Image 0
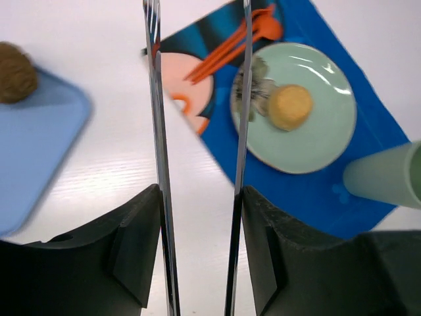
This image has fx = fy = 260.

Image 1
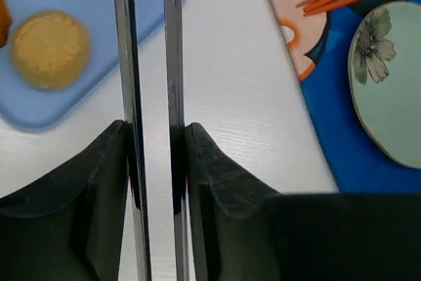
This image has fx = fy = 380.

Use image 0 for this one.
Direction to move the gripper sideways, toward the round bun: right.
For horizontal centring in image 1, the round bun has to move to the right.
